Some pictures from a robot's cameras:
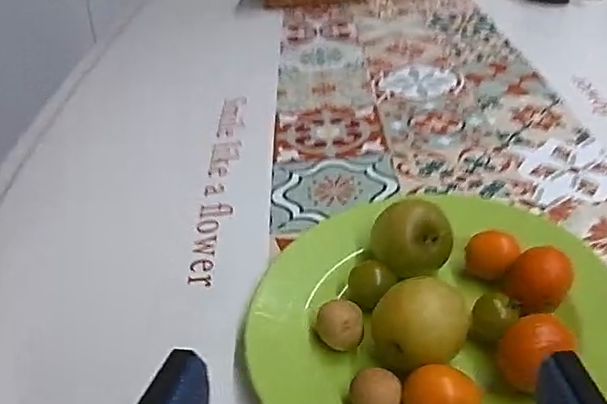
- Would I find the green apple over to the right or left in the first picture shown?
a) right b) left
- a
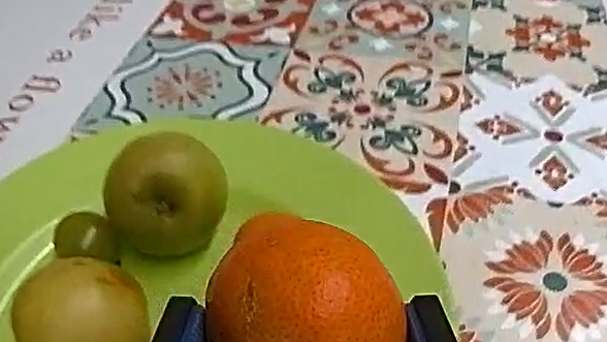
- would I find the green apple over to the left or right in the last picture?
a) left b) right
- a
